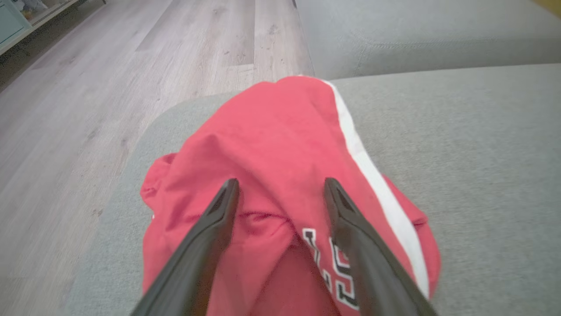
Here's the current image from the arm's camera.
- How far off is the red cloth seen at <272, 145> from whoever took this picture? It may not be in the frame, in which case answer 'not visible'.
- Approximately 12.2 cm.
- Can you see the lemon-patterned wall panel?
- No.
